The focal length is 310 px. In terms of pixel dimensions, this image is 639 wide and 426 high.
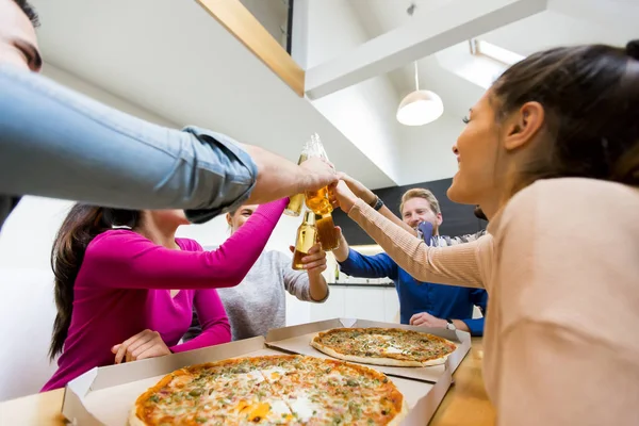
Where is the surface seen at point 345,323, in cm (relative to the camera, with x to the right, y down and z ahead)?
(12, 49, 136)

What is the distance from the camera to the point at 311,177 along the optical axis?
0.58 meters

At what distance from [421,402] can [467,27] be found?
1804 millimetres

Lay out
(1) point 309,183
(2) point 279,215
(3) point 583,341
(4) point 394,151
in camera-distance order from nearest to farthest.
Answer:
1. (3) point 583,341
2. (1) point 309,183
3. (2) point 279,215
4. (4) point 394,151

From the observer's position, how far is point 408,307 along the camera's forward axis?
1.73 metres

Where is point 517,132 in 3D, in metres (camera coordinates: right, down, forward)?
(0.30, -0.12, 0.46)

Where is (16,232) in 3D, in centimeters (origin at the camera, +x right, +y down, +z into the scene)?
(-131, 9, 132)

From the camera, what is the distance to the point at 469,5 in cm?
158

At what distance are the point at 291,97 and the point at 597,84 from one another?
67.2 inches

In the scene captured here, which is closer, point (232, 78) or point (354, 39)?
point (232, 78)

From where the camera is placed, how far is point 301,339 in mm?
1088

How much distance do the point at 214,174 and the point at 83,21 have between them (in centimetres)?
143

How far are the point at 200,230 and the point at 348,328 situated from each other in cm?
141

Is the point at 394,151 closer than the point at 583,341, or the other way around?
the point at 583,341

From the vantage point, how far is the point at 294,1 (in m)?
2.34

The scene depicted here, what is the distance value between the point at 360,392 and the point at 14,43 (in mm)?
802

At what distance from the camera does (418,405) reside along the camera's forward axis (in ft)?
1.56

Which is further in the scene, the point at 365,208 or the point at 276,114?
the point at 276,114

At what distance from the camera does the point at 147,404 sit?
21.3 inches

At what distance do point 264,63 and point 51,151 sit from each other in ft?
5.04

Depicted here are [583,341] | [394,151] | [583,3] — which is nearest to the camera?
[583,341]

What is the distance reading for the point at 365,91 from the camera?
331 centimetres

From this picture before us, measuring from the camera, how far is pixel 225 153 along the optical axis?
0.37 meters
